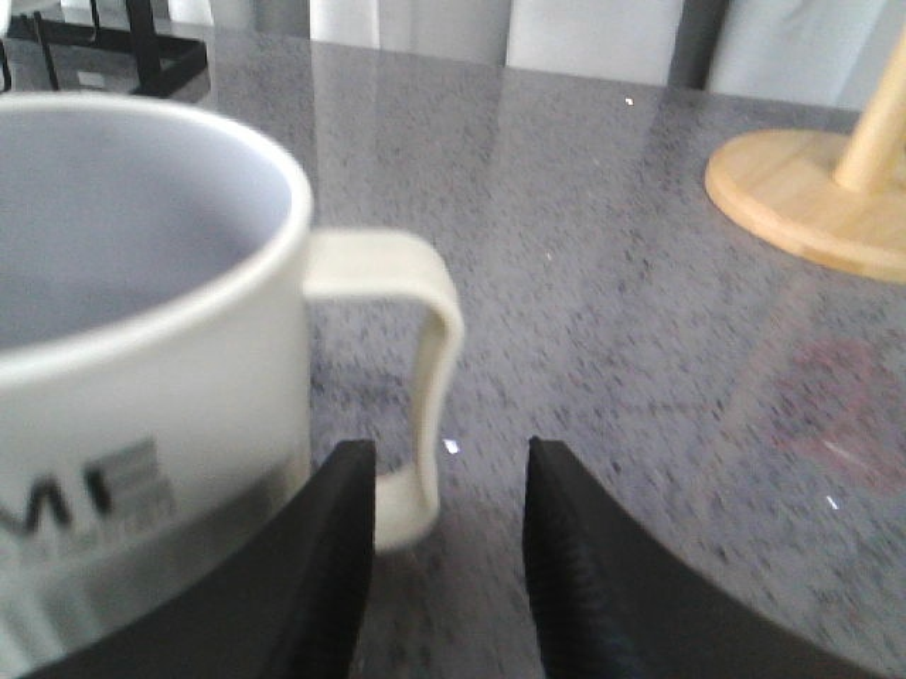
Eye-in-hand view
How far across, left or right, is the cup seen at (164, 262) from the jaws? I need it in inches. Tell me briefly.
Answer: 2.4 inches to the left.
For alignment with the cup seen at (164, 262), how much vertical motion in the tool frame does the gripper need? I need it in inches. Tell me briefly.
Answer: Should be 1.3 inches up.
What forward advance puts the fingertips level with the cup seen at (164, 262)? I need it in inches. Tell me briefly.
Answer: I'd say 1.6 inches.
